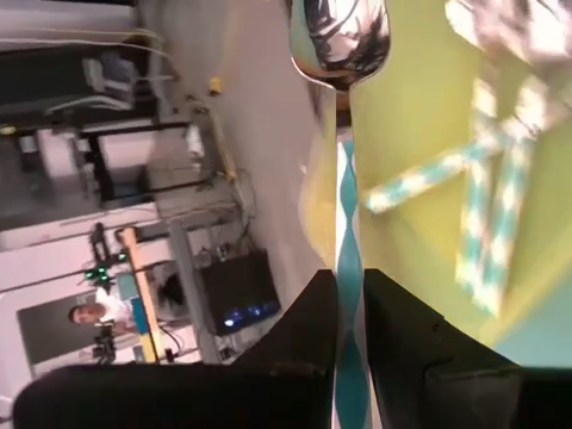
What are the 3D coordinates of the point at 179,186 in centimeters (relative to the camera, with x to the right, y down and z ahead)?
(-96.4, -25.4, 358.2)

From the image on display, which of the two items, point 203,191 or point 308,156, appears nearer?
point 308,156

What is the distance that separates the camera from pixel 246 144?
2658mm

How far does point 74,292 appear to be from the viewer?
3.23m

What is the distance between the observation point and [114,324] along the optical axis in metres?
2.96

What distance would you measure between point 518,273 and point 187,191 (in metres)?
3.53

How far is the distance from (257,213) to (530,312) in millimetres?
2604

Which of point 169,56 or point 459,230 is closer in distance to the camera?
point 459,230

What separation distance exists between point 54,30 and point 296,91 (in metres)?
3.19

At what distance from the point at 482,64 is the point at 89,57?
427.1 centimetres

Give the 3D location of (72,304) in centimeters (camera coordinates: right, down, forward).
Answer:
(-167.1, 70.6, 311.1)

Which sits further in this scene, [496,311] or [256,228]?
[256,228]

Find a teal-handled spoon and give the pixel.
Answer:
(346, 227)

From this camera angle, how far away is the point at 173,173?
379.4 cm

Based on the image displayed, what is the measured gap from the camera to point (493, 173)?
0.620ft

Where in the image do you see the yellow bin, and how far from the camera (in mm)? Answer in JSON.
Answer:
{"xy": [427, 119], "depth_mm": 220}

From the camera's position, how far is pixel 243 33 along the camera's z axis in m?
2.29

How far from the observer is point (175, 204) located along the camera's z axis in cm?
357.1

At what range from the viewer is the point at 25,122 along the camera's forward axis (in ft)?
9.12
